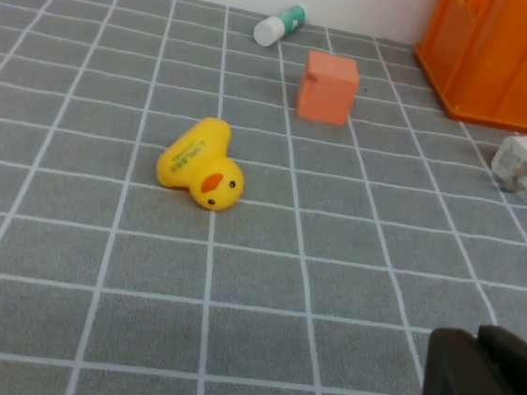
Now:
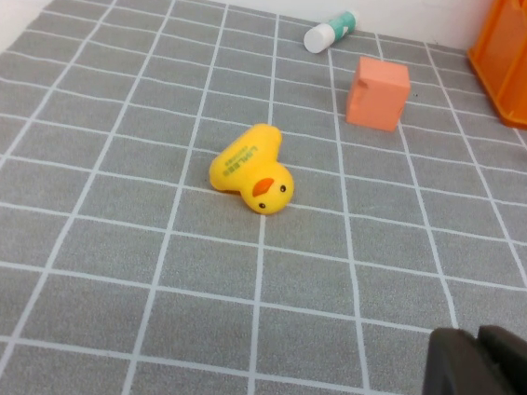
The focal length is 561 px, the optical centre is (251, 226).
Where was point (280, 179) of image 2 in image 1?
[230, 174]
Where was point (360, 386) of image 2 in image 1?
[311, 383]
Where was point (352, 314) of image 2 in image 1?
[303, 310]
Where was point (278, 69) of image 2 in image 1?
[228, 62]
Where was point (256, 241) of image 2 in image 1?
[205, 239]
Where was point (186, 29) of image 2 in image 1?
[132, 20]
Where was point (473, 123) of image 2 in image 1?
[420, 117]
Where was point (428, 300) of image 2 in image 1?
[378, 294]
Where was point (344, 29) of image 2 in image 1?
[294, 22]
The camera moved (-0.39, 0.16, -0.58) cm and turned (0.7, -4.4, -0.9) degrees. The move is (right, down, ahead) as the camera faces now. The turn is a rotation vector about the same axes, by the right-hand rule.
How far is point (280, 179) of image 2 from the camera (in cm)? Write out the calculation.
In image 1: (230, 174)
Lens distortion: small
Corrected for the turn = (230, 174) rotated by (-0.7, 4.4, 0.9) degrees = (274, 181)
Parallax in x = 274 - 280 = -6 px, too small to triangulate
Depth ≈ 29.5 cm
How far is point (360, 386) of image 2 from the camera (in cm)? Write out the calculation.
In image 1: (311, 383)
Lens distortion: small
Corrected for the turn = (311, 383) rotated by (-0.7, 4.4, 0.9) degrees = (353, 393)
Parallax in x = 353 - 360 = -7 px, too small to triangulate
Depth ≈ 23.5 cm
